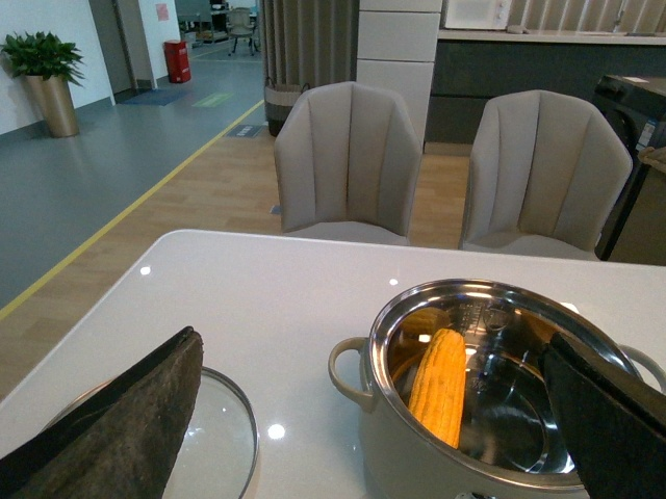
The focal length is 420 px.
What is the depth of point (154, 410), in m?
0.08
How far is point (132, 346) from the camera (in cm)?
58.9
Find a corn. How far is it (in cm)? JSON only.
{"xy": [438, 390], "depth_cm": 38.6}
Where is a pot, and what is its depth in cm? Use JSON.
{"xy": [510, 456], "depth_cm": 41.6}
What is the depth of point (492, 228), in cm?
147.2
